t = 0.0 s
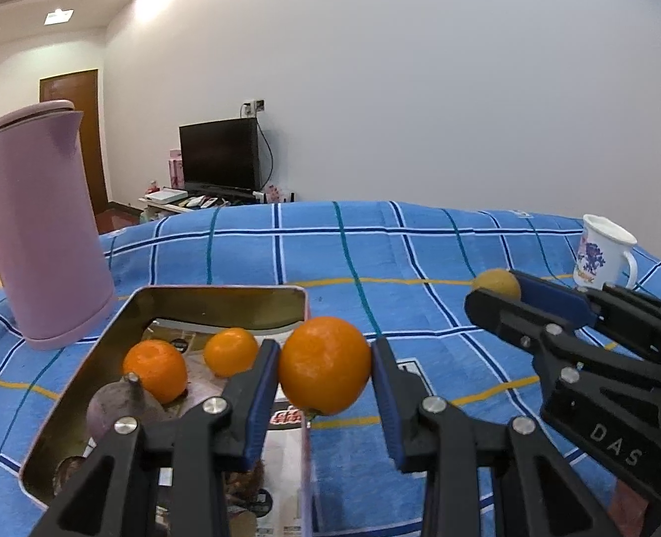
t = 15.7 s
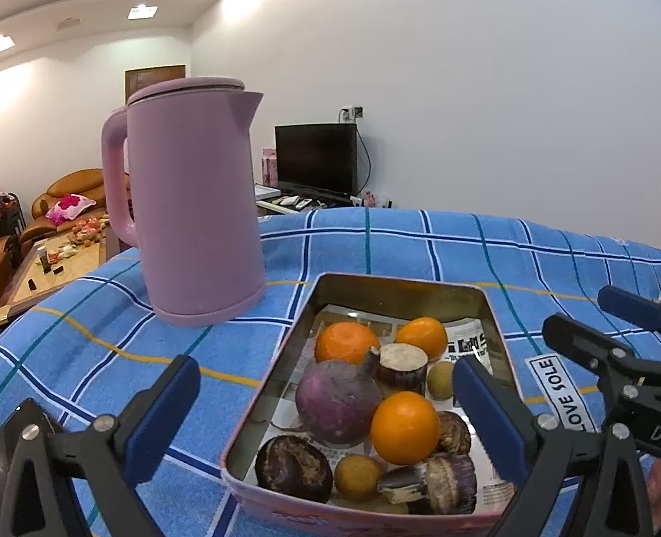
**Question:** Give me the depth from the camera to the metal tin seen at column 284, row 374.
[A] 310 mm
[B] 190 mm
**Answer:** B

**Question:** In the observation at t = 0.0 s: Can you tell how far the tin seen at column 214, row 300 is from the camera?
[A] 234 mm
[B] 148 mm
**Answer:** A

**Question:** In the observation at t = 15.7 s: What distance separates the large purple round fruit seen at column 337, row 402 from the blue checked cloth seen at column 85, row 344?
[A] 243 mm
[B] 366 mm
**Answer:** A

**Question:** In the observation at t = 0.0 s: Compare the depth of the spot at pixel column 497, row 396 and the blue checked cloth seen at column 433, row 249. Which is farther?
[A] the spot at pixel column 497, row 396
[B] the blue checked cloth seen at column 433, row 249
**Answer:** B

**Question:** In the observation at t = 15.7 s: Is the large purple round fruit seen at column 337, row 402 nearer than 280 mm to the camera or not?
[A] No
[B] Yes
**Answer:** B

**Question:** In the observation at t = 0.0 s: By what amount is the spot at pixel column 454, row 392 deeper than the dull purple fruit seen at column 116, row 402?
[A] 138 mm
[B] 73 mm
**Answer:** B

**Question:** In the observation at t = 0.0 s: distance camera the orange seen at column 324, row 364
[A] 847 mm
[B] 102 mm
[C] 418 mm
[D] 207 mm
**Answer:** B

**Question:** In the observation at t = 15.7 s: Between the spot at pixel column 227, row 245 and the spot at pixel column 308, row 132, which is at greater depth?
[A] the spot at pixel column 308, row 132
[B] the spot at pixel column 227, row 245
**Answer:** A

